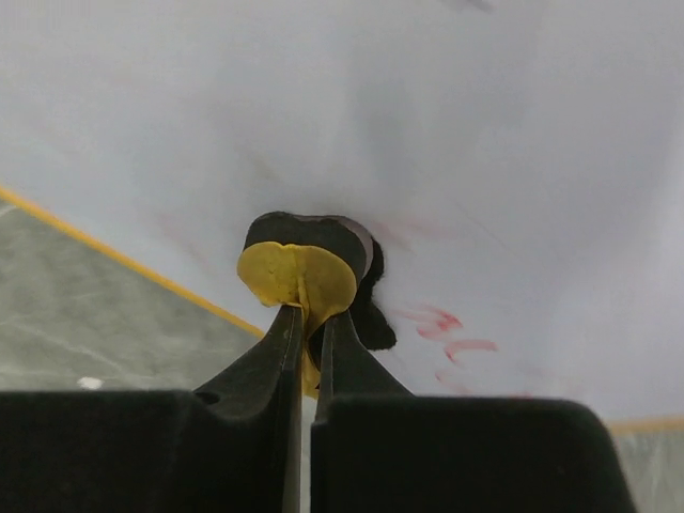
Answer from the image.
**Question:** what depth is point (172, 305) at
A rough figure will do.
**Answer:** ~21 cm

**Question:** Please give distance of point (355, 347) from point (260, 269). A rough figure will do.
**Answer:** ~4 cm

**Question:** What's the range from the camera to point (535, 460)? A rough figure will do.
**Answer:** ~3 cm

